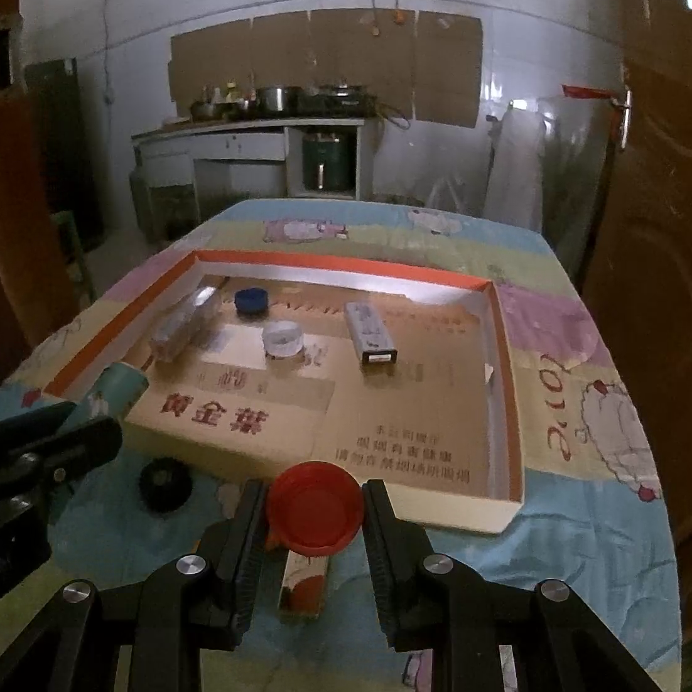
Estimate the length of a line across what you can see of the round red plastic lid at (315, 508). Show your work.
Physical span ≈ 2.9 cm
Edge pixels: (315, 461), (315, 556)
Span in the image = 556 - 461 = 95 px
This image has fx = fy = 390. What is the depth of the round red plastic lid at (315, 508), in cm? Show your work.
Depth = focal length · physical span / span in the image = 390 · 2.9 / 95 = 11.9 cm
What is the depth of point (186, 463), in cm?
20.8
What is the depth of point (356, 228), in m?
0.498
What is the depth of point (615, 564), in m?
0.153
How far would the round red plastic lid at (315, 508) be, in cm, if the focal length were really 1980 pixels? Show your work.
Depth = focal length · physical span / span in the image = 1980 · 2.9 / 95 = 60.4 cm
